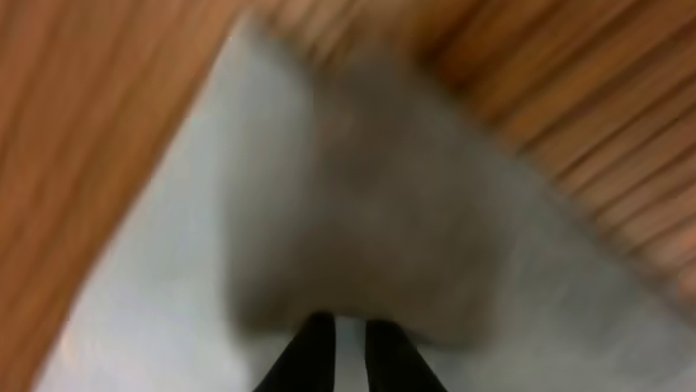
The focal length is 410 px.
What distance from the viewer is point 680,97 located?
73 mm

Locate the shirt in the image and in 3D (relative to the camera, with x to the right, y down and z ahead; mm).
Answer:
(367, 209), at (4, 3, 92)

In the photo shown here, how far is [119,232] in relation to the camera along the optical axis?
0.102 m

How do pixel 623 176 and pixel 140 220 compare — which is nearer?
pixel 623 176

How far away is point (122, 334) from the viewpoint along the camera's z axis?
0.116 m

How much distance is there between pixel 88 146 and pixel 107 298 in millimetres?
42

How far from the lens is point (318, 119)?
8.5 cm

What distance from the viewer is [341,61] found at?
8.0 centimetres

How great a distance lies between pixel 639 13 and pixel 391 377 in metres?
0.074

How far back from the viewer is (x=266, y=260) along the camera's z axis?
10.0 centimetres

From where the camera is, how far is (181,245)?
0.336ft

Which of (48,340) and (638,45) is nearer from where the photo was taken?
(638,45)

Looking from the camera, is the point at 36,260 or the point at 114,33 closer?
the point at 114,33

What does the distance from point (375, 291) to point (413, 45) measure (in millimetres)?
56

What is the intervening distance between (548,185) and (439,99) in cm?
2.8

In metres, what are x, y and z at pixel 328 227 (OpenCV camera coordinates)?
(-0.004, 0.007, 0.095)

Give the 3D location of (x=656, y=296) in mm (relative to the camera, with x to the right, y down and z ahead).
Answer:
(65, 21, 86)

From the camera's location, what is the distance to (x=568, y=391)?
96 mm
